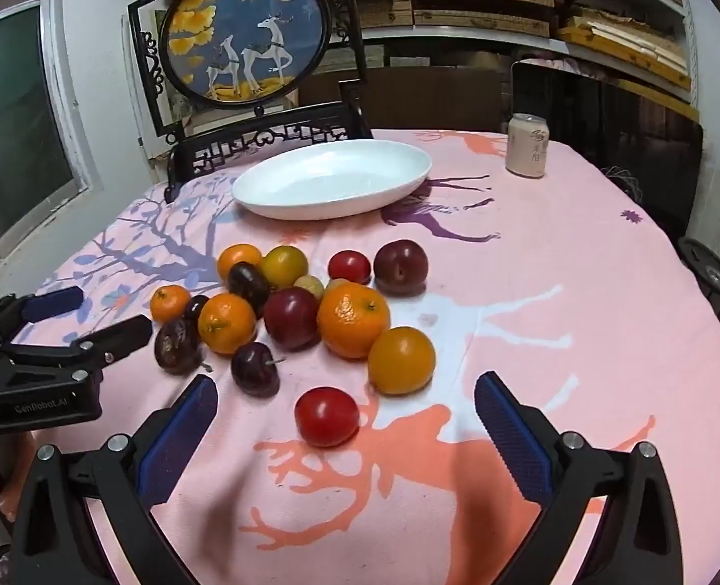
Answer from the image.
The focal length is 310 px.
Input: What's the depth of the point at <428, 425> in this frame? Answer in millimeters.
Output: Its depth is about 152 mm.
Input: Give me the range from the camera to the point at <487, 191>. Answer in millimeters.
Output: 349 mm or so.
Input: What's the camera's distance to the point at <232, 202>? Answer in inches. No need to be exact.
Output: It's about 15 in away.
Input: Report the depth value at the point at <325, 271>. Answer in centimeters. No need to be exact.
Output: Depth: 26 cm.
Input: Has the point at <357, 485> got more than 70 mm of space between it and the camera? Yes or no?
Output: yes
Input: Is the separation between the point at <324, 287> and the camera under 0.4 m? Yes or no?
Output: yes
